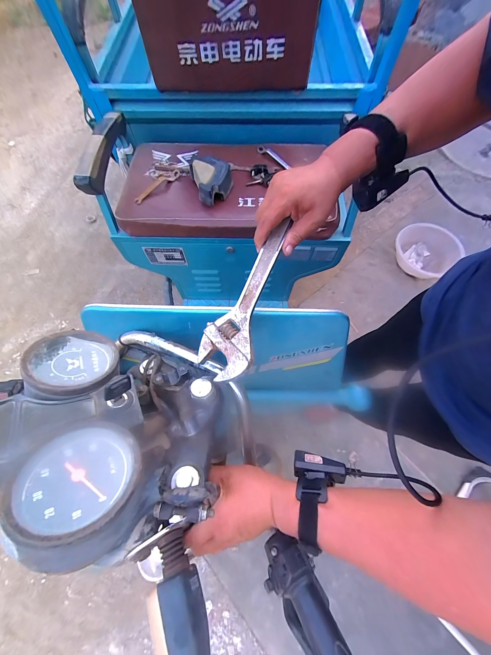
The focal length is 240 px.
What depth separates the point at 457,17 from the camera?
4.841 ft

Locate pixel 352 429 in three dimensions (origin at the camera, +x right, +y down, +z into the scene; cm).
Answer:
(45.7, 43.6, 102.5)

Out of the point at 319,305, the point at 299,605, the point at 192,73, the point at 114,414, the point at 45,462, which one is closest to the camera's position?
the point at 45,462

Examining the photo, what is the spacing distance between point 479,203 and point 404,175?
1736 mm

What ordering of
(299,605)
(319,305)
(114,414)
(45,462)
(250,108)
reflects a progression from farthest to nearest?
(319,305)
(250,108)
(299,605)
(114,414)
(45,462)

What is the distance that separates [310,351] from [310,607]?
32.3 cm

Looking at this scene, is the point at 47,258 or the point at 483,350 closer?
the point at 483,350

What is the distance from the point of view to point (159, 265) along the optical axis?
2.567 feet

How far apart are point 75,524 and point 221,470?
194mm

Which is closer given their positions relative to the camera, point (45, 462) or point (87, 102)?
point (45, 462)

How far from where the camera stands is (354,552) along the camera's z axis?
23.4 cm

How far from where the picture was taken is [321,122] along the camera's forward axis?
2.292 feet

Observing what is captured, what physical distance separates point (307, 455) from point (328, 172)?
384 mm

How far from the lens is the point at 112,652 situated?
0.776 m

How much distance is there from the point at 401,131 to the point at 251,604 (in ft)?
4.261

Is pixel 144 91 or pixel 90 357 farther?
pixel 144 91

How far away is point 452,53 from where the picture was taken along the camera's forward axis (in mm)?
261

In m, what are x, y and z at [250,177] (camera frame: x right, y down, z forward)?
(0.013, -0.423, 0.676)

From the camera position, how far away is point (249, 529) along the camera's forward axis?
0.298m

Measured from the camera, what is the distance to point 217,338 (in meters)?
0.314

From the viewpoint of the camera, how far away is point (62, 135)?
1.623m

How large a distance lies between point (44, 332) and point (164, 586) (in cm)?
132.8

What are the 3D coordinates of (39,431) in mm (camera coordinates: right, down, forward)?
(-182, 92, 211)
